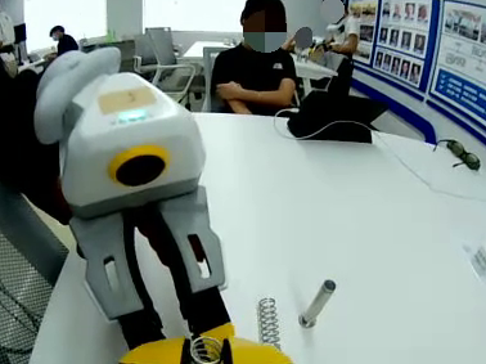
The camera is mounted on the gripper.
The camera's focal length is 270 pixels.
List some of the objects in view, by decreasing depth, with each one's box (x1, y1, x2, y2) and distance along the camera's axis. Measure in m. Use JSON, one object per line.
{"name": "gray mesh chair", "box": [135, 33, 157, 72], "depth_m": 3.528}
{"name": "gray mesh chair", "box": [141, 28, 198, 103], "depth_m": 2.200}
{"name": "gray mesh chair", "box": [202, 46, 230, 112], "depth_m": 1.115}
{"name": "black bag", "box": [288, 91, 372, 143], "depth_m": 0.532}
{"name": "metal cylindrical pin", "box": [298, 279, 336, 328], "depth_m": 0.216}

